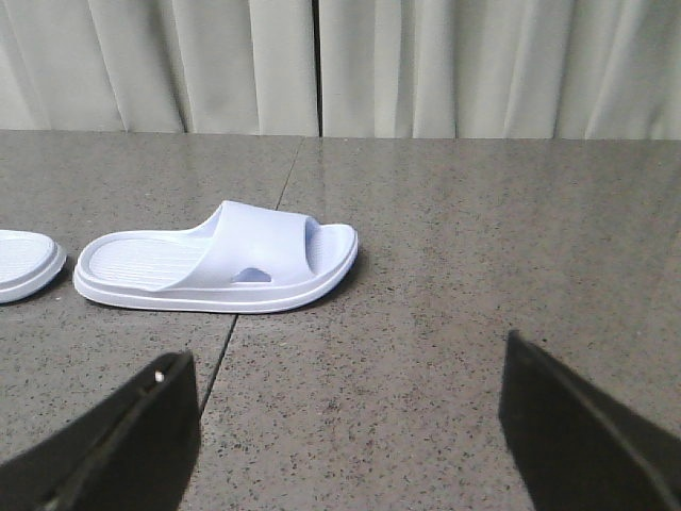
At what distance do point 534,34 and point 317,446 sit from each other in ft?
1.895

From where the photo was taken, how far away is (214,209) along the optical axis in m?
0.576

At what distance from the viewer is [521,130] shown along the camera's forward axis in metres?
0.734

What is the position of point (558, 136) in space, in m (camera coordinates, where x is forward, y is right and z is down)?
(0.739, 0.309, -0.149)

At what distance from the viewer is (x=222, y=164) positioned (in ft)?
2.219

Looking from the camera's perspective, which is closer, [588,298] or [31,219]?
[588,298]

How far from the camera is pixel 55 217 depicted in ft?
1.842

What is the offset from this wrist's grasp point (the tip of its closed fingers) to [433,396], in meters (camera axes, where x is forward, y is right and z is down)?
(0.234, 0.061, 0.070)

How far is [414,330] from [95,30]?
0.599 meters

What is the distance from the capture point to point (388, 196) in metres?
0.596

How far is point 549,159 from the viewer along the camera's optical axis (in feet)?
2.221

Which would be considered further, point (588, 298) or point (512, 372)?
point (588, 298)

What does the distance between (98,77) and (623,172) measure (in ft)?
2.306

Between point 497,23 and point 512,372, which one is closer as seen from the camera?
point 512,372

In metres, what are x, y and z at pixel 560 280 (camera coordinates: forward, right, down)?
(0.457, 0.193, 0.032)

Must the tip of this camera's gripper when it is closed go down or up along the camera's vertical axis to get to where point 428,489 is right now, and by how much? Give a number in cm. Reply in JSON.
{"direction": "down", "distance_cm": 10.5}

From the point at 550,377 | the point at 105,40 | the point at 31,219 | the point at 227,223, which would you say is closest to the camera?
the point at 550,377

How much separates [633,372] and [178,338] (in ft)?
1.081

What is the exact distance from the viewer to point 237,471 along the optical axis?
0.306 metres

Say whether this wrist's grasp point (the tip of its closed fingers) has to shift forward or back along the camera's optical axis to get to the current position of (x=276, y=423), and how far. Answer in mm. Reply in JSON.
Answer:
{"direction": "forward", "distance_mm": 217}

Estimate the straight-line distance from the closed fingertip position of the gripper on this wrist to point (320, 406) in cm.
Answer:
24.0

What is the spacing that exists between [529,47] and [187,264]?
0.511 metres

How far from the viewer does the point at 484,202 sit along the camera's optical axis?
581 mm

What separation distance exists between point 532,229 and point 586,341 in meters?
0.163

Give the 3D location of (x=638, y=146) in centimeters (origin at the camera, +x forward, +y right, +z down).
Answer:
(71.1, 40.6, -13.0)

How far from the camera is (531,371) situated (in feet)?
0.324

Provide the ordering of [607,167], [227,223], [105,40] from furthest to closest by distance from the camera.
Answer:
[105,40] > [607,167] > [227,223]
